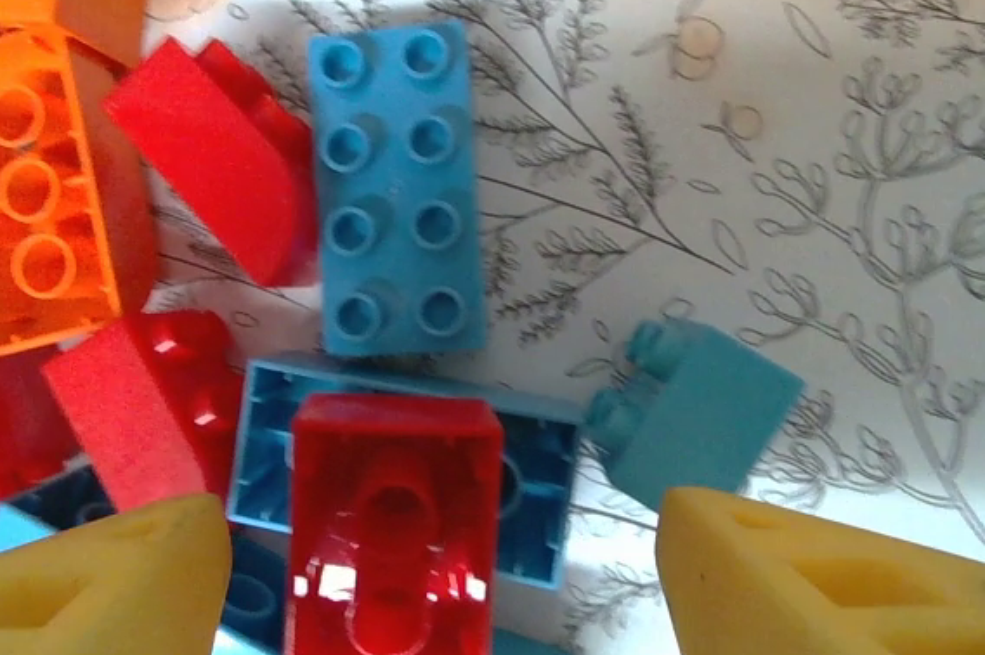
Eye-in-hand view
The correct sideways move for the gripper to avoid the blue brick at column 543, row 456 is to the left.
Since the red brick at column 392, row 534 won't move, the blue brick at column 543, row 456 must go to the left in the image to meet it.
